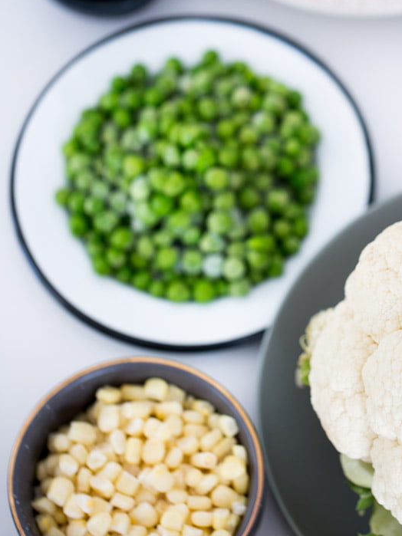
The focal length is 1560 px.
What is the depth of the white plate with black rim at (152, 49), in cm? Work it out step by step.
Edges: (11, 181), (375, 181)
True size ≈ 20.0 cm
Size in pixels = 375 - 11 = 364 px
Distance = focal length * true size / size in pixels = 1560 * 20.0 / 364 = 85.7 cm
